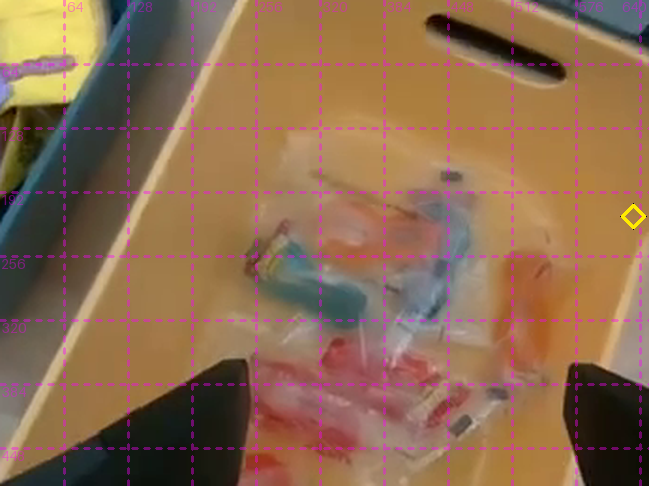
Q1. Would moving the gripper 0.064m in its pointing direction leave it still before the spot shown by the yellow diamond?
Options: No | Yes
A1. Yes

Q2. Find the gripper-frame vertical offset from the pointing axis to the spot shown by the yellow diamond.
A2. up by 0.007m

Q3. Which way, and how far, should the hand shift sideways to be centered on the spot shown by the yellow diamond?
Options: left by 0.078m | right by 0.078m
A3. right by 0.078m

